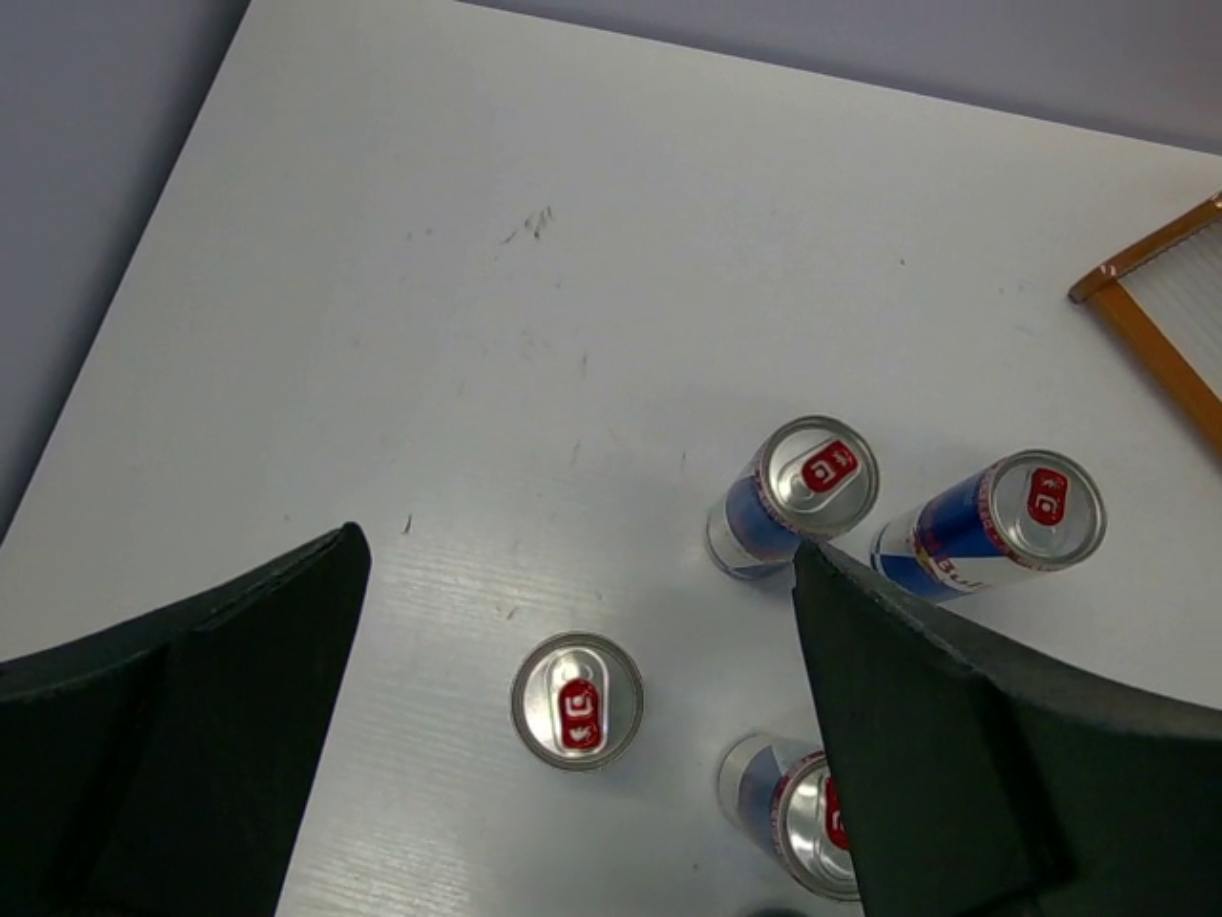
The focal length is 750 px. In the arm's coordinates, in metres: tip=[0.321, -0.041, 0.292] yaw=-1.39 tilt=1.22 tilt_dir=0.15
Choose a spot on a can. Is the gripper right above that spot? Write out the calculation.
Can: at (1028, 516)
Where the gripper would land: (565, 635)
Error right in the picture ~ 0.192 m
Error up in the picture ~ 0.051 m
Picture right, in the arm's axes = (cos(yaw), sin(yaw)) = (cos(-1.39), sin(-1.39)) = (0.180, -0.984)
Picture up, in the arm's axes = (-sin(yaw), cos(yaw)) = (0.984, 0.180)
Move = error right * picture right + error up * picture up = 0.192 * (0.180, -0.984) + 0.051 * (0.984, 0.180) = (0.085, -0.180) m
Target = tip + move = (0.321, -0.041) + (0.085, -0.180) = (0.406, -0.221) m
Distance to move = sqrt(0.085**2 + (-0.180)**2) = 0.199 m
Lined up (within 0.02 m)? 0.199 >= 0.02, so no
